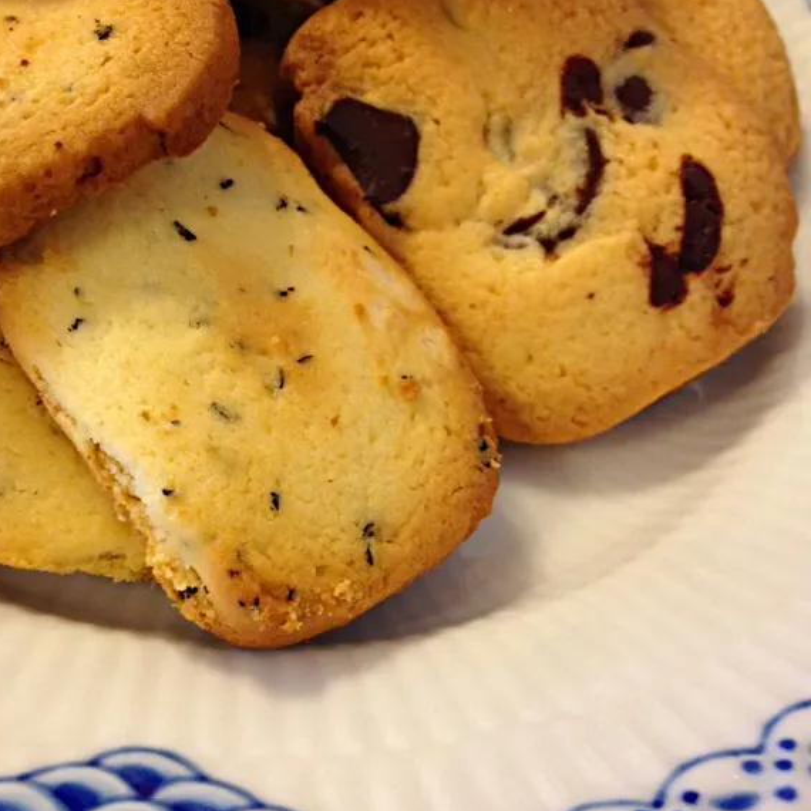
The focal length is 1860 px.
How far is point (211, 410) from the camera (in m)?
0.185
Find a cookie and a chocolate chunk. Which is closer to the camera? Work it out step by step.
Cookie: at (252, 389), depth ≈ 18.7 cm
Chocolate chunk: at (699, 216), depth ≈ 21.2 cm
Compare the depths: 18.7 < 21.2
Closer: cookie
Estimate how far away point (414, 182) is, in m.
0.208
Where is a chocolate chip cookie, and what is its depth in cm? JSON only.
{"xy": [549, 174], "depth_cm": 21.1}
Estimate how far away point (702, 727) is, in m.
0.175
